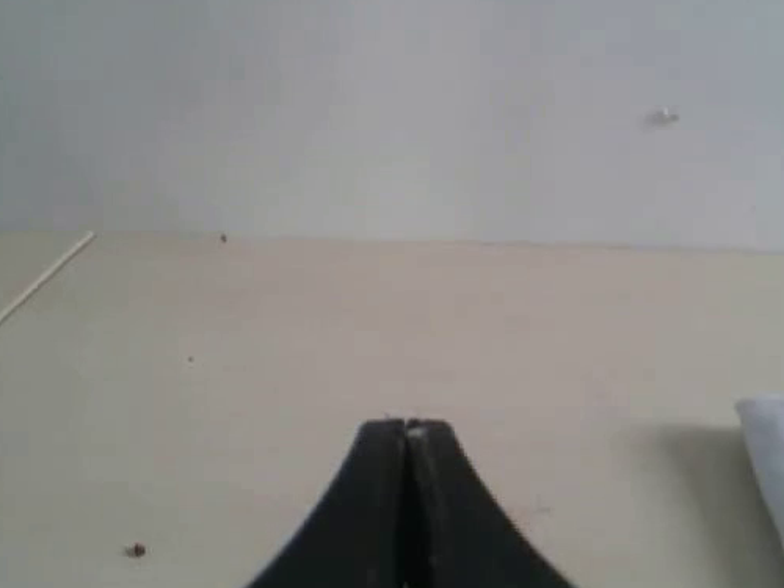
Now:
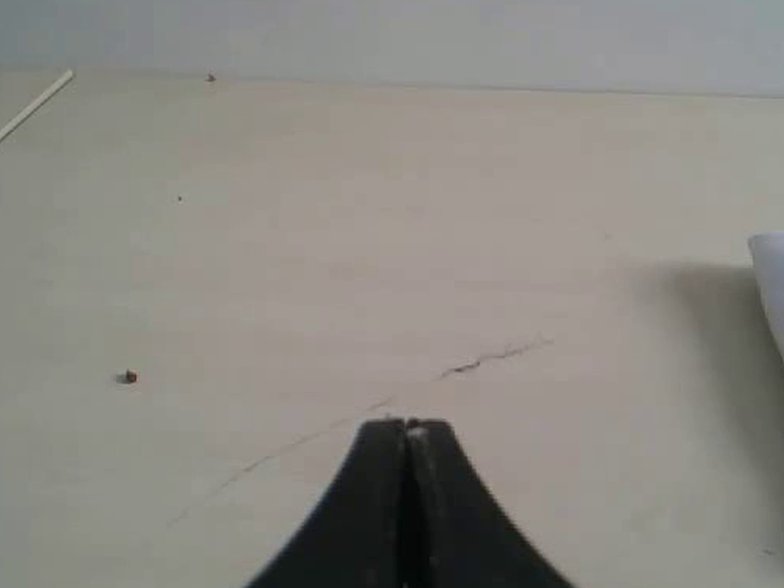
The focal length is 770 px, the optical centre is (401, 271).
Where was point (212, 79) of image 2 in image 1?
[224, 238]
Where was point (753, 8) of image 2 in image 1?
[728, 174]
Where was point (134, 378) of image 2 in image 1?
[142, 551]
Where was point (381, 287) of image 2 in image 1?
hidden
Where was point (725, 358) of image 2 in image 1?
[720, 526]
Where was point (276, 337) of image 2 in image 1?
[282, 505]
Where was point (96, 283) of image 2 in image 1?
[108, 448]
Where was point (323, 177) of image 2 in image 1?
[328, 336]
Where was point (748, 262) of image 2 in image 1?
[738, 426]
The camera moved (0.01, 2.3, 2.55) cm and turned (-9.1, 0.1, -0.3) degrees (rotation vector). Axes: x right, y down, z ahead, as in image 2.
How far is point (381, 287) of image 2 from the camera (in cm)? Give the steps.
In image 1: hidden, so can't triangulate
Depth by eye: about 43.2 cm
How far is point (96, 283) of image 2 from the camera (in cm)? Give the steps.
In image 1: (108, 448)
Lens distortion: small
Corrected for the turn = (108, 448) rotated by (9.1, -0.1, 0.3) degrees = (113, 321)
Parallax in y = 321 - 283 = 38 px
Pixels from centre = 321 - 271 = 50 px
Depth = (focal length * move down - pixels from centre * move ahead) / parallax = (770 * 2.3 - 50 * 2.55) / 38 = (1771 - 127.5) / 38 = 1643.5 / 38 = 43.2 cm
